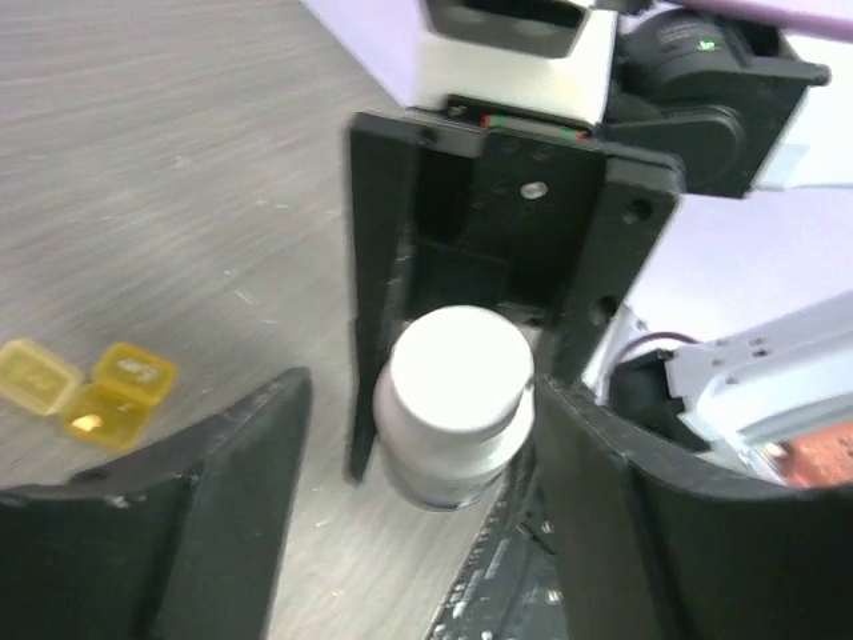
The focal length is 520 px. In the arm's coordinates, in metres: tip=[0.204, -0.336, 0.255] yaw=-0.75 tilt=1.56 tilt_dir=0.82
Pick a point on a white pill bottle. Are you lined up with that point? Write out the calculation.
White pill bottle: at (455, 387)
Going straight down, the gripper lands at: (418, 381)
Offset right in the picture ≈ 0.007 m
Offset up in the picture ≈ -0.004 m
Picture right, in the arm's axes = (cos(yaw), sin(yaw)) = (cos(-0.75), sin(-0.75)) = (0.732, -0.682)
Picture up, in the arm's axes = (-sin(yaw), cos(yaw)) = (0.682, 0.732)
Move = offset right × picture right + offset up × picture up = 0.007 × (0.732, -0.682) + (-0.004) × (0.682, 0.732) = (0.002, -0.008) m
Goal = tip + move = (0.204, -0.336) + (0.002, -0.008) = (0.206, -0.344) m
Distance to move = √(0.002² + (-0.008)²) = 0.008 m
Lined up (within 0.02 m)? 0.008 < 0.02, so yes
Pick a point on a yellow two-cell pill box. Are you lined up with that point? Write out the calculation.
Yellow two-cell pill box: at (36, 380)
Going straight down, the gripper lands at: (418, 381)
Offset right in the picture ≈ -0.121 m
Offset up in the picture ≈ 0.070 m
Picture right, in the arm's axes = (cos(yaw), sin(yaw)) = (cos(-0.75), sin(-0.75)) = (0.732, -0.682)
Picture up, in the arm's axes = (-sin(yaw), cos(yaw)) = (0.682, 0.732)
Move = offset right × picture right + offset up × picture up = -0.121 × (0.732, -0.682) + 0.070 × (0.682, 0.732) = (-0.041, 0.134) m
Goal = tip + move = (0.204, -0.336) + (-0.041, 0.134) = (0.163, -0.202) m
Distance to move = √((-0.041)² + 0.134²) = 0.140 m
Lined up (within 0.02 m)? 0.140 ≥ 0.02, so no
